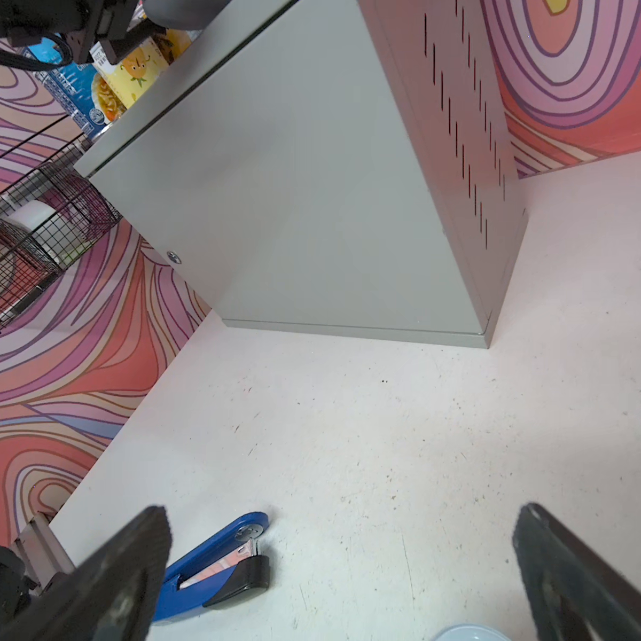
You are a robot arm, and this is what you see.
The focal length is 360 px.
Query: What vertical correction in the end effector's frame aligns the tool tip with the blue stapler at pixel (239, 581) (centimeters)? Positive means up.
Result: -26.4
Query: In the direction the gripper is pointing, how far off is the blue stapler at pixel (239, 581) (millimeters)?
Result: 134
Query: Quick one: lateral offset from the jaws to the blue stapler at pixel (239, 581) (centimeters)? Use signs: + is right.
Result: -9.1
